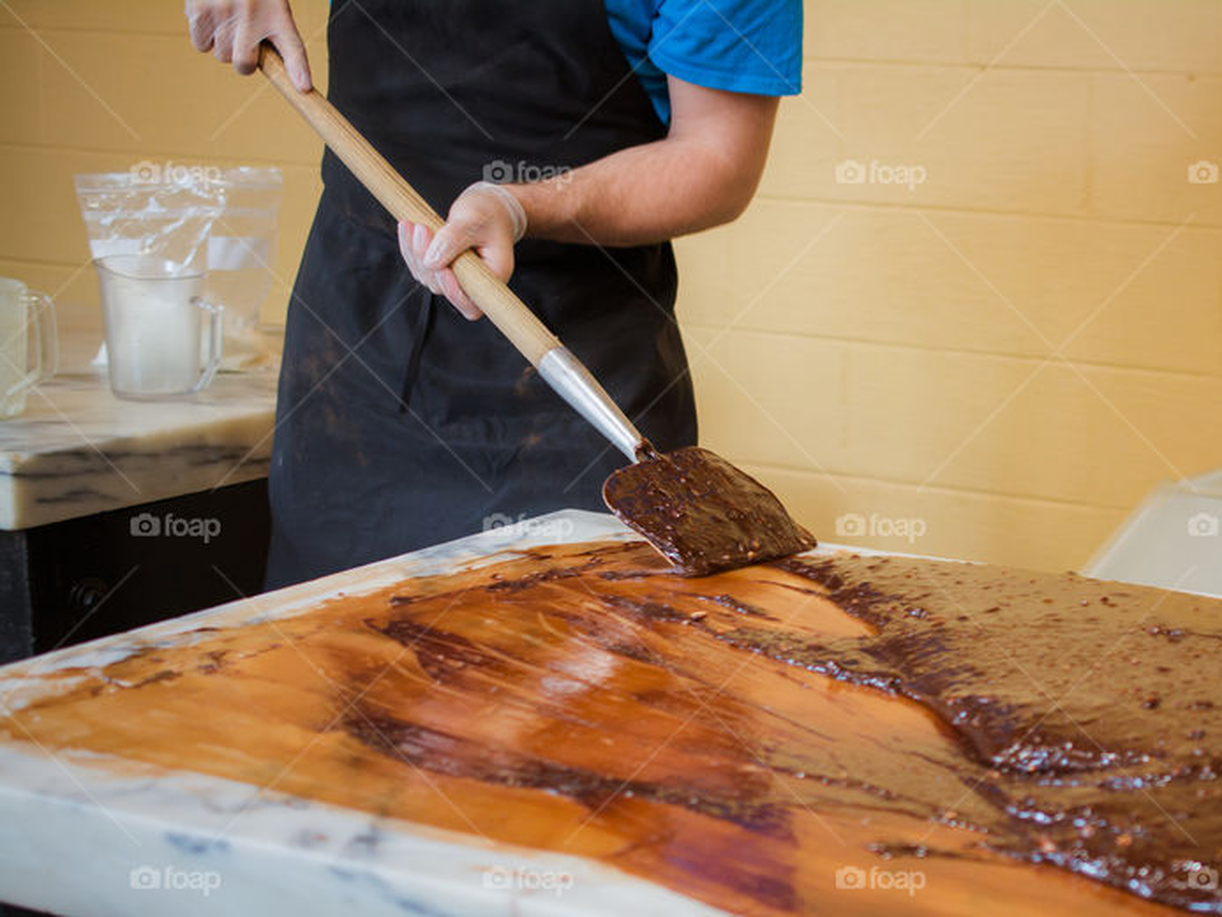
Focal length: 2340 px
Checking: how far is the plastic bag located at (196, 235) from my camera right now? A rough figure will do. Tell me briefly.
Maybe 3.1 m.
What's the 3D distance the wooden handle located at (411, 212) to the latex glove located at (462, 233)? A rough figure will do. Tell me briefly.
Somewhere around 0.1 m.
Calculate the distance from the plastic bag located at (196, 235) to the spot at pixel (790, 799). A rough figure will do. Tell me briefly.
The distance is about 1.5 m.
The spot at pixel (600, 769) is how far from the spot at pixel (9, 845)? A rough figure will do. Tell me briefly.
Roughly 0.5 m.
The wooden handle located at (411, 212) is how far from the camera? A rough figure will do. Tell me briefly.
It's 2.6 m away.
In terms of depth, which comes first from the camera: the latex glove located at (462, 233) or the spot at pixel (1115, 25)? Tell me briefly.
Pretty sure it's the latex glove located at (462, 233).
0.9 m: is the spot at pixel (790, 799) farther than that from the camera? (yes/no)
Yes
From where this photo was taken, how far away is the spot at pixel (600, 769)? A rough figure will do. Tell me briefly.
Roughly 2.0 m from the viewpoint.
